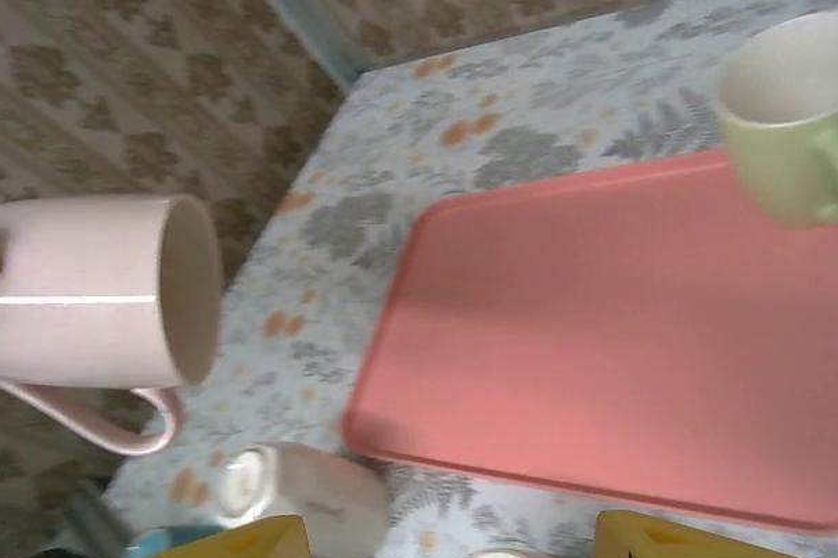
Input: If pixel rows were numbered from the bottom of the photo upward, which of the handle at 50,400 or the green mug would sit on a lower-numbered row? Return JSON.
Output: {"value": "the handle"}
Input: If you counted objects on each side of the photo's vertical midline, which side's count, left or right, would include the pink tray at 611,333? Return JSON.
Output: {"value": "right"}
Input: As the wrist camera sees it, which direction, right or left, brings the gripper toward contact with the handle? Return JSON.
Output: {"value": "left"}
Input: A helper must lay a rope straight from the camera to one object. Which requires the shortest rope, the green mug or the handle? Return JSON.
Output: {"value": "the handle"}
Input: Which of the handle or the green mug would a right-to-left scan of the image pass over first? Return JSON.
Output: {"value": "the green mug"}
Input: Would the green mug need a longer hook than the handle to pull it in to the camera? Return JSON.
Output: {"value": "yes"}
